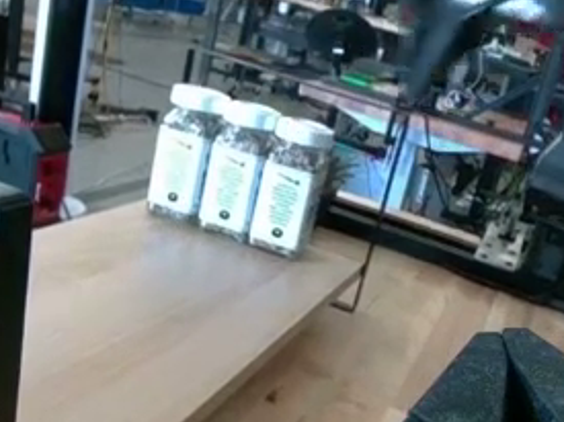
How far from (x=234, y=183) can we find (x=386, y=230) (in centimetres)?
27.9

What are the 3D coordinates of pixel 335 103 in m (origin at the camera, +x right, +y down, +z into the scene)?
(0.201, -0.391, 2.454)

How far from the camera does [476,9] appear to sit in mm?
423

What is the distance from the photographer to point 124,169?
365.1 cm

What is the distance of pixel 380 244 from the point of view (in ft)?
2.580

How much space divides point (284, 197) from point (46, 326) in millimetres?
229

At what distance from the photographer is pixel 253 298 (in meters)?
0.475

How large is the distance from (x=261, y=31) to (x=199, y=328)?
12.985 ft

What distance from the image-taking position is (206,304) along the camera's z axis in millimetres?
455

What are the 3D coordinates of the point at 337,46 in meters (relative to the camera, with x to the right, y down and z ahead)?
(0.304, -0.873, 3.583)

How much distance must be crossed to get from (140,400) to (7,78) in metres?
3.481

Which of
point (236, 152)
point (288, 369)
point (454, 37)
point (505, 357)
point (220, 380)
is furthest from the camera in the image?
point (236, 152)

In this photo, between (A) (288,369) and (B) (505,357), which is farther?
(A) (288,369)

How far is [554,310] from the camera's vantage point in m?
0.699

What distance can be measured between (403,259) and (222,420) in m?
0.402

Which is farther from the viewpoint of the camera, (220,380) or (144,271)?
(144,271)

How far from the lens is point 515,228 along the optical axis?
2.638 feet

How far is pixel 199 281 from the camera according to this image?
1.590 ft

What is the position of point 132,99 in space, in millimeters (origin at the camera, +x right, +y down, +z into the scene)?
(-891, -690, 4475)

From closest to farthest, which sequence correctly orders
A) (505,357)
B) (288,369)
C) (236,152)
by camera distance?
(505,357) → (288,369) → (236,152)

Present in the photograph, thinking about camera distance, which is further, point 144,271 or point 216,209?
point 216,209

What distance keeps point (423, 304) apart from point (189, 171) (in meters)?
0.255

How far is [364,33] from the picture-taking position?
11.821ft
